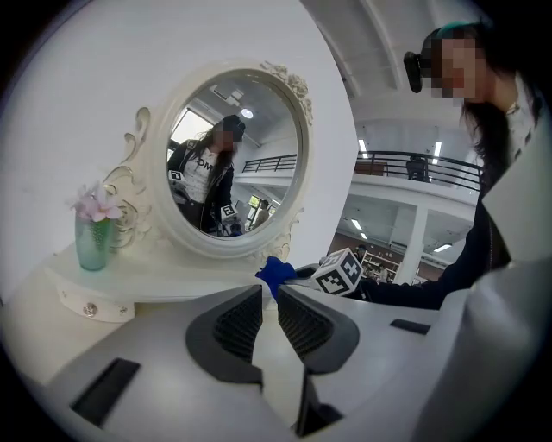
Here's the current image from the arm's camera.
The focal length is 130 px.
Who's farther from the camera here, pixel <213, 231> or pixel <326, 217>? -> pixel <326, 217>
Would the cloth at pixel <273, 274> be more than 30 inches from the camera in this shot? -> No
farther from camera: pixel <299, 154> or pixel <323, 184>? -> pixel <323, 184>
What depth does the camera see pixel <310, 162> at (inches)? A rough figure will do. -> 20
